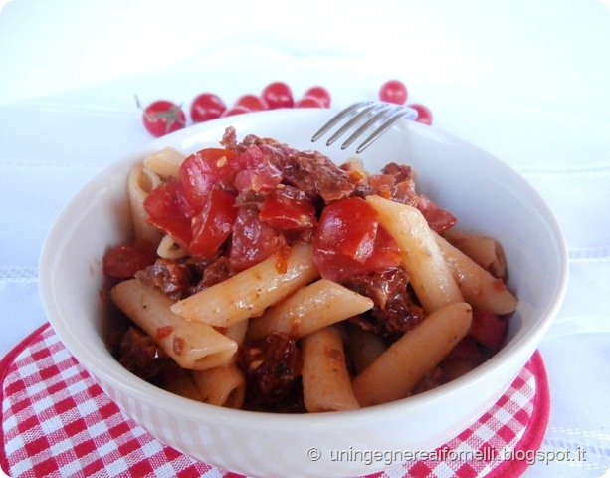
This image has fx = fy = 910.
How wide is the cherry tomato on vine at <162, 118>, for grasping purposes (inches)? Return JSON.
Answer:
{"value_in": 0.8}
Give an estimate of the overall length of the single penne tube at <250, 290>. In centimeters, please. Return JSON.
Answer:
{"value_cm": 4.4}
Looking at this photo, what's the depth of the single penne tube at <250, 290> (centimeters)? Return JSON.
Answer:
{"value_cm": 27.5}
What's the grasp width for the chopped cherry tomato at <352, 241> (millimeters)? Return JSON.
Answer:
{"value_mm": 25}
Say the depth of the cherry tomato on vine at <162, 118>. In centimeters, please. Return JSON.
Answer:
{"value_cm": 43.8}
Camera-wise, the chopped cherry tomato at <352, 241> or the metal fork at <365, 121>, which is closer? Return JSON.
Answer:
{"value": "chopped cherry tomato"}
